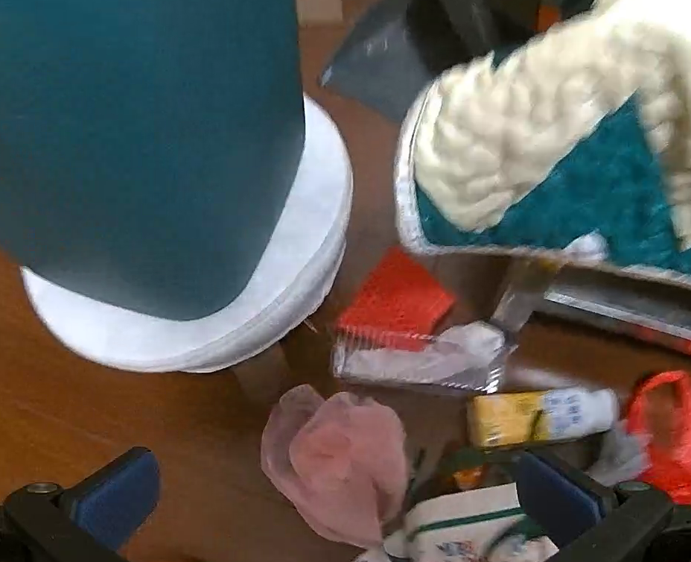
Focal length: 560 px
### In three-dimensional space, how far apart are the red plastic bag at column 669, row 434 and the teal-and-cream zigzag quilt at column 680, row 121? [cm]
38.3 centimetres.

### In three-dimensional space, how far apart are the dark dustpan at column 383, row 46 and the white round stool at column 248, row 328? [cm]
48.9 centimetres.

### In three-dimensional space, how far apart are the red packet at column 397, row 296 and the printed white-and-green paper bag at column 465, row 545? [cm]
25.9 centimetres.

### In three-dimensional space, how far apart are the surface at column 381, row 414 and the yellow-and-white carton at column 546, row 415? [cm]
14.9 centimetres.

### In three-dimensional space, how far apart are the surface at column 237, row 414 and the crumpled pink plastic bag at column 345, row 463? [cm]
13.7 centimetres.

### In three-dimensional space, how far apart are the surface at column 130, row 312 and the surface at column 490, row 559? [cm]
35.6 centimetres.

